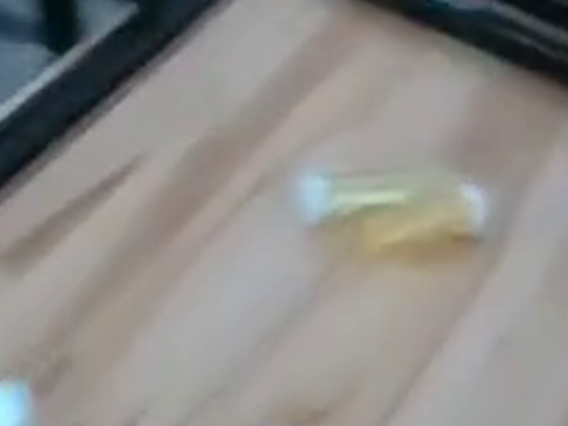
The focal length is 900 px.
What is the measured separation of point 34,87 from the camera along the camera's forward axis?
540mm

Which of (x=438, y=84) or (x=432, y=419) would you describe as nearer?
(x=432, y=419)

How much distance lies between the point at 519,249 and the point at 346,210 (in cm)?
9.7

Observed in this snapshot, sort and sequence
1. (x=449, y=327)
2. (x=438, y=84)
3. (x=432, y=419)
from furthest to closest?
1. (x=438, y=84)
2. (x=449, y=327)
3. (x=432, y=419)

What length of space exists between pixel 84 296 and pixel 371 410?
0.155 m

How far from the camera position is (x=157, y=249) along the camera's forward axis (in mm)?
483

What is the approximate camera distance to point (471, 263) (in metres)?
0.482

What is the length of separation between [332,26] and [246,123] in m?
0.108

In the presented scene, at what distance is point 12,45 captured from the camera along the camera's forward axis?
185.9 cm

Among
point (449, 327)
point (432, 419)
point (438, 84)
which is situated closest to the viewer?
point (432, 419)

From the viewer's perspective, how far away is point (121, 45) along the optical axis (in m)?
0.569

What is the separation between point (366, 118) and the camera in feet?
1.814

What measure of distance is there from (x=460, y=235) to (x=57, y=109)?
24.0 cm

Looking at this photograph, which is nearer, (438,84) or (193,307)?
(193,307)

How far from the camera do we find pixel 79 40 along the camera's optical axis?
0.593m

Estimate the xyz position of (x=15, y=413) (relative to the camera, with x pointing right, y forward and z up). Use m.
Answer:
(-0.102, 0.350, -0.077)

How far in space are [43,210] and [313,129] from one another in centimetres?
16.1

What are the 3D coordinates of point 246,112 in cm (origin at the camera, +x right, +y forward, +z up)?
(-2.1, 55.3, 5.8)

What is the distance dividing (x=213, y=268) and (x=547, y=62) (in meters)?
0.260

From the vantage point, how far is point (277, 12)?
0.616 m

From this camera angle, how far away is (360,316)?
45.7 cm

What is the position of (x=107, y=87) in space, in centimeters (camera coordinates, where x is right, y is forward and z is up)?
(-10.3, 55.8, 7.3)
